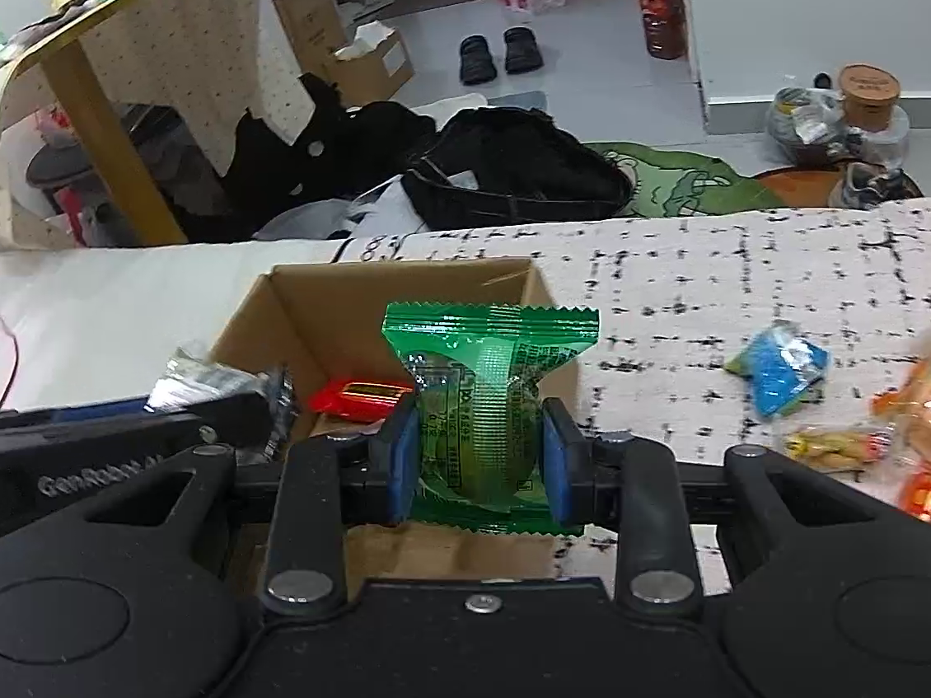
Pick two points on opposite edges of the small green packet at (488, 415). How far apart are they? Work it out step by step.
Actual span ~ 5.1 cm
Endpoints: (485, 531), (491, 305)
Span in the image = sqrt((491 - 485)**2 + (531 - 305)**2) = 226 px
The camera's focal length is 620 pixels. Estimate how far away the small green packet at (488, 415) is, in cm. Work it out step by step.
Distance = focal length * actual span / span in the image = 620 * 5.1 / 226 = 14.0 cm
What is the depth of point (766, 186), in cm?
111.4
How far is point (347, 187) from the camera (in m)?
1.371
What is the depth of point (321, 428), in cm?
34.8
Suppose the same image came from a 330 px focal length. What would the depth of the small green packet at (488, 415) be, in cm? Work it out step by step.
Distance = focal length * actual span / span in the image = 330 * 5.1 / 226 = 7.4 cm
